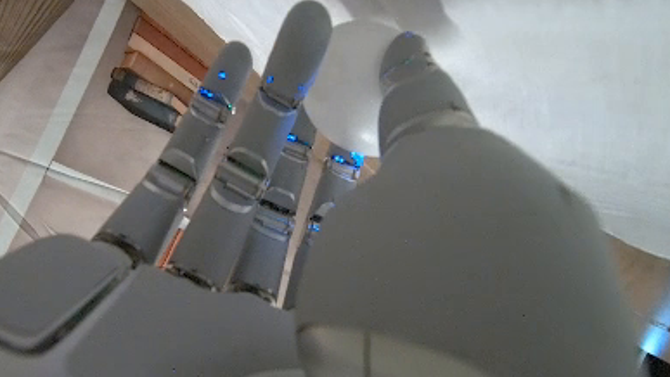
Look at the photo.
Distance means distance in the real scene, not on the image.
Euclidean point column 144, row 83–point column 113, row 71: 1.4 inches
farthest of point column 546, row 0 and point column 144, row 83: Point column 144, row 83
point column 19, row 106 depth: 12.8 inches
